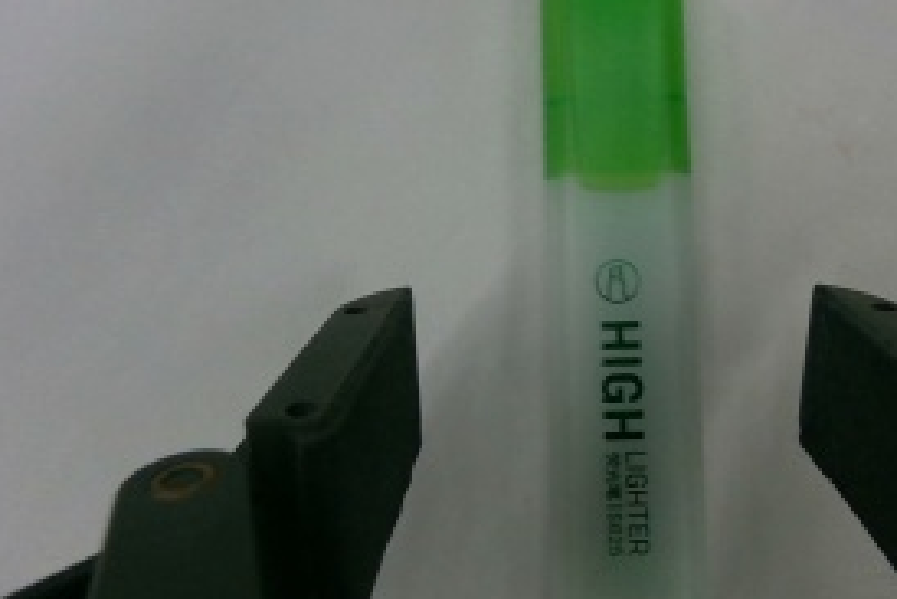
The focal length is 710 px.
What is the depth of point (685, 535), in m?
0.13
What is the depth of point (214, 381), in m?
0.14
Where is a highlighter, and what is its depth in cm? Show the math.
Pixel: (626, 456)
Opposite edges: (553, 311), (690, 308)
Apparent span = sqrt((690 - 553)^2 + (311 - 308)^2) = 137 px
Physical span ≈ 2.6 cm
Depth = focal length * physical span / apparent span = 710 * 2.6 / 137 = 13.5 cm
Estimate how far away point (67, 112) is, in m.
0.14
